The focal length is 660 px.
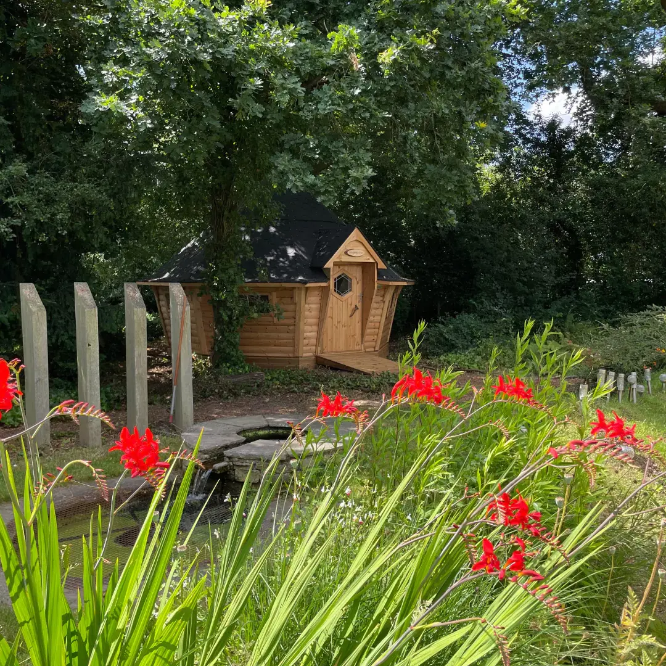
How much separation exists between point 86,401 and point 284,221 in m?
10.0

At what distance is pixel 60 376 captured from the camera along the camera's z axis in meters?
11.3

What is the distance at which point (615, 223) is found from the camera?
19.1 meters

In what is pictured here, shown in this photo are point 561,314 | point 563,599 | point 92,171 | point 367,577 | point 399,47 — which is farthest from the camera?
point 561,314

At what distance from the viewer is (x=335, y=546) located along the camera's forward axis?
2.77m

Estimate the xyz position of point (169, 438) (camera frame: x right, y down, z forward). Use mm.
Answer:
(-1883, 1209, 7535)

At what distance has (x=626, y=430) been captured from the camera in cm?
174

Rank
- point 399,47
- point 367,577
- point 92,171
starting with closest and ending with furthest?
point 367,577 < point 399,47 < point 92,171

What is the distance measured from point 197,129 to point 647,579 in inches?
322

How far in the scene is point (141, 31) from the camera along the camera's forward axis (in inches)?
341

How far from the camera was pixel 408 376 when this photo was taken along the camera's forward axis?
2.74 metres

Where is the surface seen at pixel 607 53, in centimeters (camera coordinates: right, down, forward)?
(743, -757, 1777)

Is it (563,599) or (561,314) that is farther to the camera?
(561,314)

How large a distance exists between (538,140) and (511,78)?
2.06 m

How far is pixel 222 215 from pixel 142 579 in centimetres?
1113

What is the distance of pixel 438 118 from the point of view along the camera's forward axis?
10906 millimetres

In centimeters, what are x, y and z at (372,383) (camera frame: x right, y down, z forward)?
(72, 92, 1194)

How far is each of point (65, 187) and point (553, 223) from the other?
48.4 feet

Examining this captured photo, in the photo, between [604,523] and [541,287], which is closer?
[604,523]

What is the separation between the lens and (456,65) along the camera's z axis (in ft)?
32.8

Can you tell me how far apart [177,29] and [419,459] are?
767 centimetres

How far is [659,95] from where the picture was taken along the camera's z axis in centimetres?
1755

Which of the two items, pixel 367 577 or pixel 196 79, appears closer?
pixel 367 577
